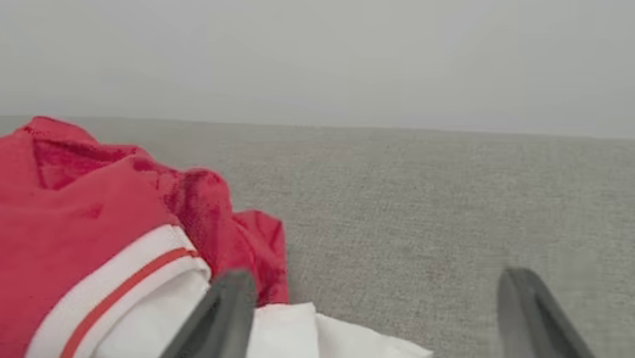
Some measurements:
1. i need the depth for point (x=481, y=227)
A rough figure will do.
300mm
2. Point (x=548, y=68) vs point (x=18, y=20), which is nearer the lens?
point (x=548, y=68)
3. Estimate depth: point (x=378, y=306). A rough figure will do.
259mm
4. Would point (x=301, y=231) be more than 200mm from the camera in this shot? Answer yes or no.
yes
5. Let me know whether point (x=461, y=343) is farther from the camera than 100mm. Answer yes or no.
yes
